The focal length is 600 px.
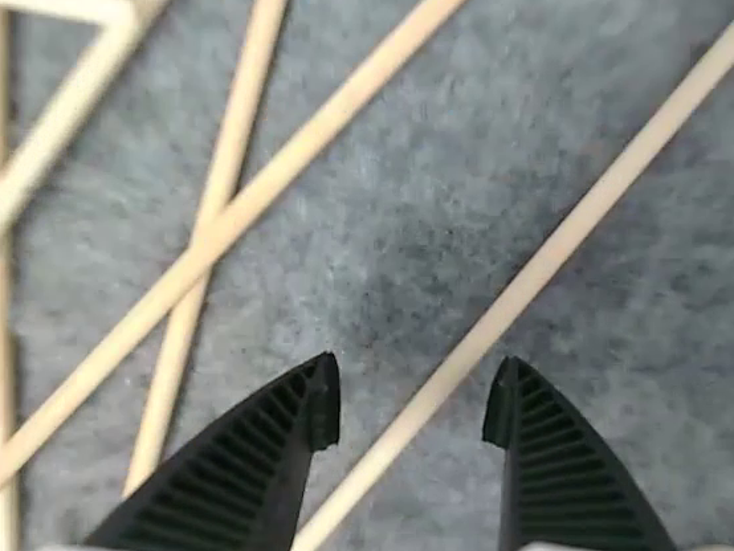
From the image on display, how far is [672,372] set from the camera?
5.28 inches

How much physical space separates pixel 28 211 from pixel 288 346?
2.53 inches

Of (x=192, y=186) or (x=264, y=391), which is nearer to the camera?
(x=264, y=391)

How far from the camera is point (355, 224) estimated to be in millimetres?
132

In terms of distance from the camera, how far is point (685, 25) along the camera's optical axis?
0.415 ft

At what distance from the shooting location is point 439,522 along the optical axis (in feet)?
0.458

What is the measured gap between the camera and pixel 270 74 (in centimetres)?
13.0

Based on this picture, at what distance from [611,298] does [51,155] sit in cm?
12.5

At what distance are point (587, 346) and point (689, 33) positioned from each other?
0.232ft

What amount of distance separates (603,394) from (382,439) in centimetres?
5.2

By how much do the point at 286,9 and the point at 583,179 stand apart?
0.242ft

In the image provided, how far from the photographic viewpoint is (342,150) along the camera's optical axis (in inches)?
5.16

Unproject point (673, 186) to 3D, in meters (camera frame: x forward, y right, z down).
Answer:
(0.130, 0.067, -0.020)

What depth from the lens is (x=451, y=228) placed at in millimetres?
132

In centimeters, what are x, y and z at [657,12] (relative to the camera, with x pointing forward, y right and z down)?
(12.6, 6.2, -5.6)

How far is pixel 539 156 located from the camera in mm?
130

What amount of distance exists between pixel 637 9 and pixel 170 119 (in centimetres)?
10.3

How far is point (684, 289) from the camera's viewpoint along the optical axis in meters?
0.132

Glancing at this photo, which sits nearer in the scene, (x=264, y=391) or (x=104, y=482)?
(x=264, y=391)

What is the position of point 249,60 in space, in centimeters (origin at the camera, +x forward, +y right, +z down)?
(12.9, -2.5, -4.6)
